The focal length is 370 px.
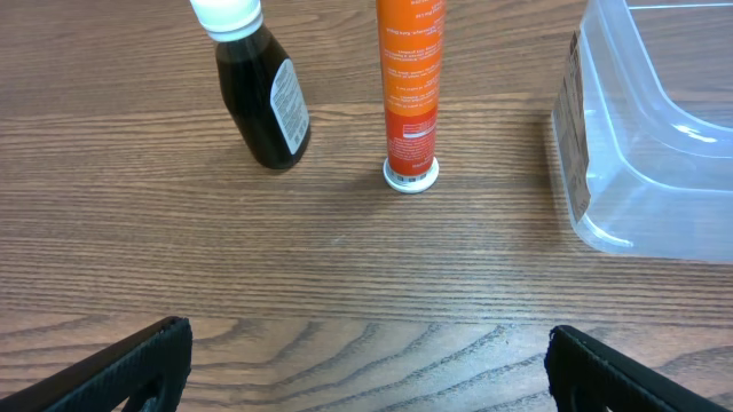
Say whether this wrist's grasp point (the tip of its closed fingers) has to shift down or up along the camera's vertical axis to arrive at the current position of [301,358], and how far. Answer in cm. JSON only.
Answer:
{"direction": "down", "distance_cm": 4.1}

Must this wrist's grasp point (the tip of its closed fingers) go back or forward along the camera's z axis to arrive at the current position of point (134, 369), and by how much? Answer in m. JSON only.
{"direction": "back", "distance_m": 0.022}

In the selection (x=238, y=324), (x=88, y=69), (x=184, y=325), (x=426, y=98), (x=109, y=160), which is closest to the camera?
(x=184, y=325)

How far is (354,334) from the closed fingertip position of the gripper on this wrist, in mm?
97

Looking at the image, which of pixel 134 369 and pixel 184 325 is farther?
pixel 184 325

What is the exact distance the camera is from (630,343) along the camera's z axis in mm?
172

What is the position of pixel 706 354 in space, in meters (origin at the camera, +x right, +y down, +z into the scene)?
(0.153, 0.067, 0.167)

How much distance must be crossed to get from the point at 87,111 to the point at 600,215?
375 mm

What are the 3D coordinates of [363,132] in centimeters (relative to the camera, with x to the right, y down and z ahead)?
(-0.3, -5.3, 26.0)

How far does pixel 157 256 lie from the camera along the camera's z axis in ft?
0.732

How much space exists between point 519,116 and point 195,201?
225 millimetres

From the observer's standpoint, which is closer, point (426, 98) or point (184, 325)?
point (184, 325)

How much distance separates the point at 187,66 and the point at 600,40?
310 mm

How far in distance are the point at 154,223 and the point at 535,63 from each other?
0.962 ft

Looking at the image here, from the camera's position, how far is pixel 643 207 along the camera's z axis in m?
0.152

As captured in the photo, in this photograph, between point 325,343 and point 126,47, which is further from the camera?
point 126,47

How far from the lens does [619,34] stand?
0.142 m

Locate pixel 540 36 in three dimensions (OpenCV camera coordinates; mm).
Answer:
(139, -138, 297)

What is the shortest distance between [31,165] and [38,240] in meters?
0.077

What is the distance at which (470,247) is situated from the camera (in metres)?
0.206

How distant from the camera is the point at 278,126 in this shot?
0.217 m

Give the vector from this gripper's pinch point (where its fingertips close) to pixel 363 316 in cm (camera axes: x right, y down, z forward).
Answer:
(-0.1, 2.2, 9.7)

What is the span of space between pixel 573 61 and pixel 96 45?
1.355 feet

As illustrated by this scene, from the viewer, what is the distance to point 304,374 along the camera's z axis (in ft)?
0.589

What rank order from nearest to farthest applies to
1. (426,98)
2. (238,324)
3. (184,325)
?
1. (184,325)
2. (426,98)
3. (238,324)

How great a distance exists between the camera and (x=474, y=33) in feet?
1.006

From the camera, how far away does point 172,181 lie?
0.833 feet
